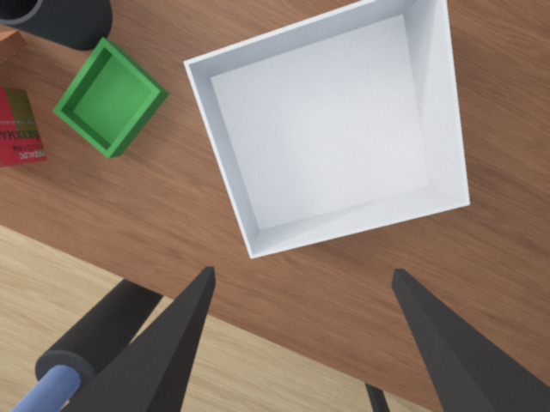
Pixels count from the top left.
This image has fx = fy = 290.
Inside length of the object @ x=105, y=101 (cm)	8.2
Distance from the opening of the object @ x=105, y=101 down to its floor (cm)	1.8
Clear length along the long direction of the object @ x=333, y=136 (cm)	20.0
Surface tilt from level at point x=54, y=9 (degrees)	90
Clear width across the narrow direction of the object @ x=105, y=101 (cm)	5.9
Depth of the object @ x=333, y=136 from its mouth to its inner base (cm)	6.9
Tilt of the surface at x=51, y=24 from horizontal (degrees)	90
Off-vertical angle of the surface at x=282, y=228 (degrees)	1
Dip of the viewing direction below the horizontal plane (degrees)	74
